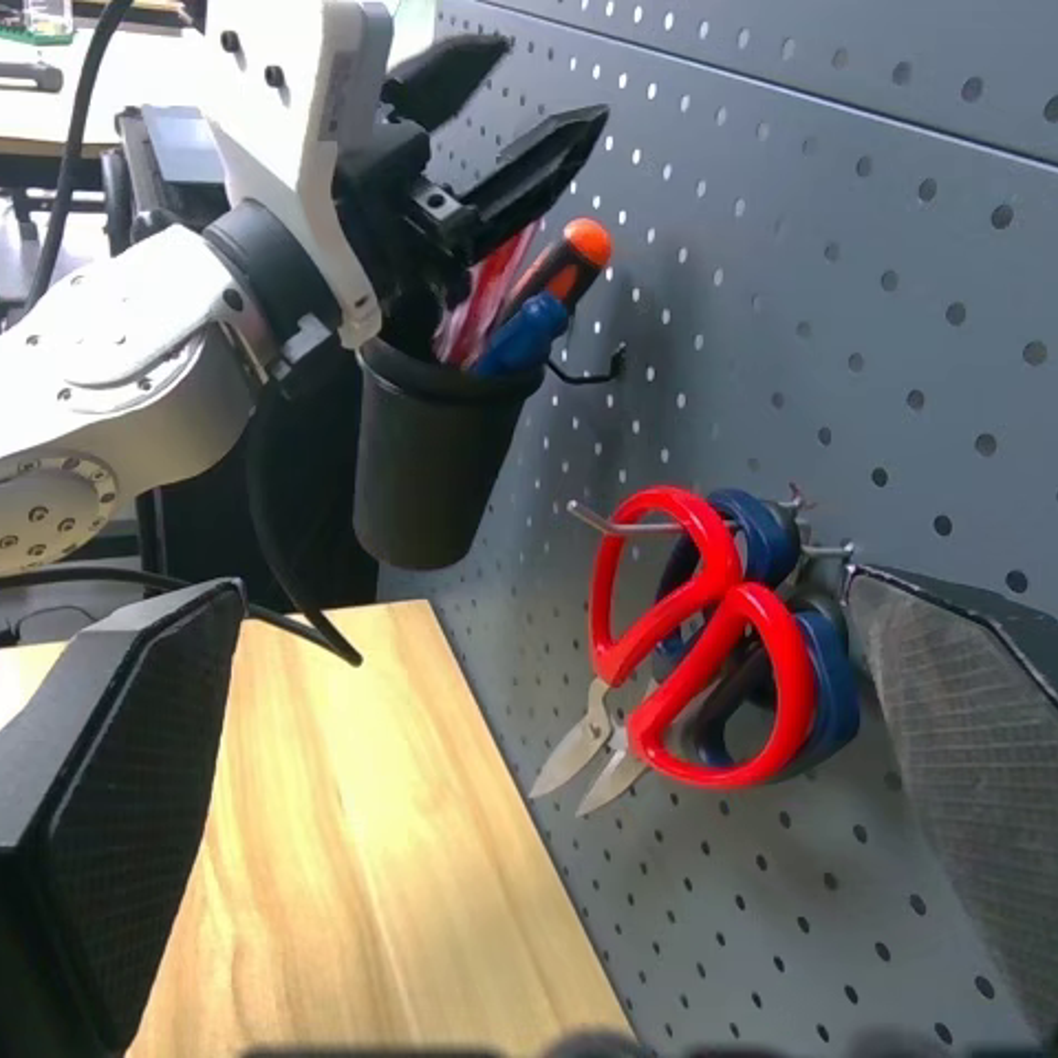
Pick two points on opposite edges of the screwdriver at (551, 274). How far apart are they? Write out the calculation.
Physical size ~ 2.3 cm
Edges: (533, 262), (580, 294)
Size in pixels = sqrt((580 - 533)**2 + (294 - 262)**2) = 57 px
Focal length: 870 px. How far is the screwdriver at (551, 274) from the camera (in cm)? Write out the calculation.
Depth = focal length * physical size / size in pixels = 870 * 2.3 / 57 = 35.1 cm
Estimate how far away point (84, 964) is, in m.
0.065
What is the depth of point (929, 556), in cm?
22.1
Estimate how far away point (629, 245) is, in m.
0.343
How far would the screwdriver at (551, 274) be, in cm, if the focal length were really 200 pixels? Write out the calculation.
Depth = focal length * physical size / size in pixels = 200 * 2.3 / 57 = 8.1 cm
